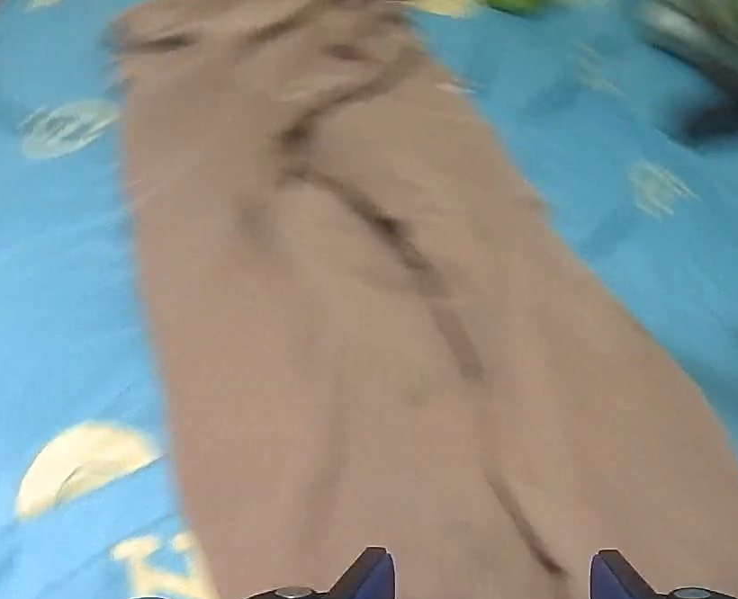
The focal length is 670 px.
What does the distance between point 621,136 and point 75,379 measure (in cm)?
41.4

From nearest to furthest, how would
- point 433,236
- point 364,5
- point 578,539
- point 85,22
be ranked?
point 578,539 → point 433,236 → point 364,5 → point 85,22

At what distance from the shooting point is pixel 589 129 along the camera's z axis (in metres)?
0.478

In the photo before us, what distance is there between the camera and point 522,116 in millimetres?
478

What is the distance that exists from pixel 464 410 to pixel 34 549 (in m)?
0.196

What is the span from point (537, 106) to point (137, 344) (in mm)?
341

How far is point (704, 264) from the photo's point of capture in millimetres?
370

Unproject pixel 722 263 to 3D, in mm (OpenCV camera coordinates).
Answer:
(215, -28, 374)

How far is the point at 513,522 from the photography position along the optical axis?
24.5cm

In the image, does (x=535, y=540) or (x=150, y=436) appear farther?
(x=150, y=436)

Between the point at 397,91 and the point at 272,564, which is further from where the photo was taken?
the point at 397,91

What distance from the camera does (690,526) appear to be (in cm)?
23.3

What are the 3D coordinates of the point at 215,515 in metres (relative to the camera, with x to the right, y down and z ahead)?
(-0.063, 0.083, 0.253)

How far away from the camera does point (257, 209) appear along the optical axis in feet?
1.234

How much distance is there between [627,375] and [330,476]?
0.137m

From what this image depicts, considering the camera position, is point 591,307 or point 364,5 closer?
point 591,307

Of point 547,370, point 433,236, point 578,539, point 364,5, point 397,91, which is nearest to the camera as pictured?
point 578,539

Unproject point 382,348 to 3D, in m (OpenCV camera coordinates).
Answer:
(0.006, 0.022, 0.305)

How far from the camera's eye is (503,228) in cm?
32.9

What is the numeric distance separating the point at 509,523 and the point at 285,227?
20.0 cm

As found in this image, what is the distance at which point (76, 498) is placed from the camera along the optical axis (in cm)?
26.1

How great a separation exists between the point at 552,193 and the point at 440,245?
0.381 ft

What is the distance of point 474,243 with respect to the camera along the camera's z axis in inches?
12.80
